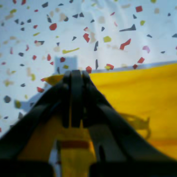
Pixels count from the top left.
The point at (99, 60) lies at roughly 21.6 cm from the camera.
Out of the point at (50, 110) and the T-shirt at (161, 98), the one further from the camera is the T-shirt at (161, 98).
The T-shirt at (161, 98) and the point at (73, 150) are 15.1 cm apart.
